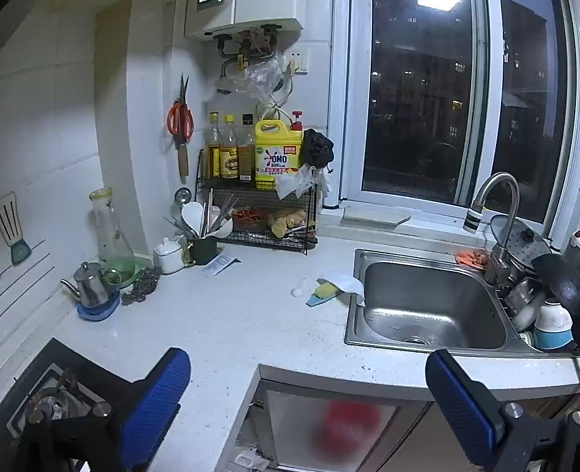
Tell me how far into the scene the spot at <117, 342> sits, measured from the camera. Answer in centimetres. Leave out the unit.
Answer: 50.3
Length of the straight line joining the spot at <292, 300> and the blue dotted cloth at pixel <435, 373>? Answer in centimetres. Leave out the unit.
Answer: Not visible
